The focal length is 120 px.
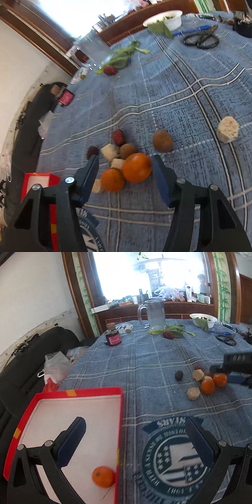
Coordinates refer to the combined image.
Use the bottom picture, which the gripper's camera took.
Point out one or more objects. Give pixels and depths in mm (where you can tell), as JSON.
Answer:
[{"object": "black sofa", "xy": [20, 372]}, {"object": "white bowl", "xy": [211, 323], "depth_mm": 419}, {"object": "blue plaid cloth", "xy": [156, 360], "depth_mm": 323}, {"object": "glass jug", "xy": [154, 314]}, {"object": "red jar", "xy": [113, 337], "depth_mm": 446}]

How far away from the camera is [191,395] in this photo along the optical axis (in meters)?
0.20

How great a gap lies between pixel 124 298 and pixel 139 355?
3.637ft

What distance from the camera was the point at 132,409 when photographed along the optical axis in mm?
219

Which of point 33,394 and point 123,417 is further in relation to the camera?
point 33,394

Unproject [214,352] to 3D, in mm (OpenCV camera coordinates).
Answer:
(274, -84, 296)

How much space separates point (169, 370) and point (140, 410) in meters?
0.13

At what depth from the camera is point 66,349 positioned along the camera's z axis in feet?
3.60

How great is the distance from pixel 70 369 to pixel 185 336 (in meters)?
0.70

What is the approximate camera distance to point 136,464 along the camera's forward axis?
0.453ft

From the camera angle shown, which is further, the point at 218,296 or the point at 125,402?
the point at 218,296

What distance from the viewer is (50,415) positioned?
23.4cm

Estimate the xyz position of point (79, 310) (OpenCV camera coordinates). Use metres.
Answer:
(-0.584, -0.824, 1.220)

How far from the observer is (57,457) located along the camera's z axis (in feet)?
0.18

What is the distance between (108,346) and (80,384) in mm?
210

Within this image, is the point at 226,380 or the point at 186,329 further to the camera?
the point at 186,329

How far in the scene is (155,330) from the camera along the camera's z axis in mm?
471

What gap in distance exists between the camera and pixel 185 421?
17.4 cm
